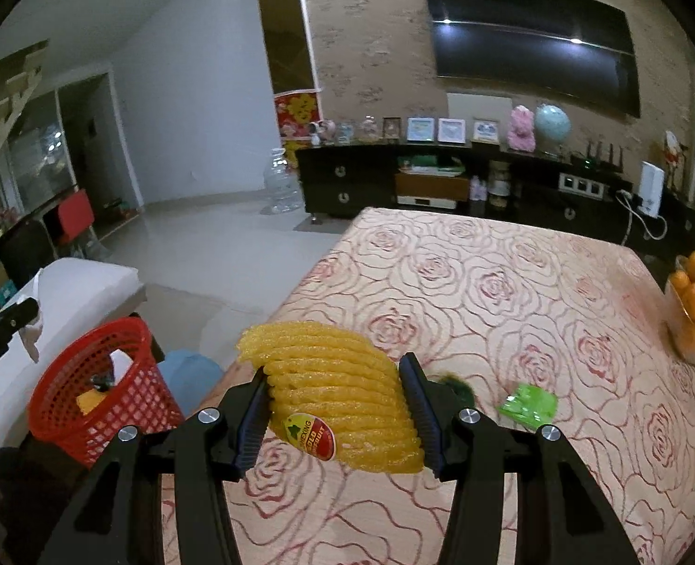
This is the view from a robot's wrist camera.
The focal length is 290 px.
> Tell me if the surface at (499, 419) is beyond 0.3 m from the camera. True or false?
false
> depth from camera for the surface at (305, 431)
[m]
I'd say 0.085 m.
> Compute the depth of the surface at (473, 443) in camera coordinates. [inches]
Around 2.4 in.
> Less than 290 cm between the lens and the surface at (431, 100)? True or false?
true
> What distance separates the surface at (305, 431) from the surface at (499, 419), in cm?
approx 20.4 cm
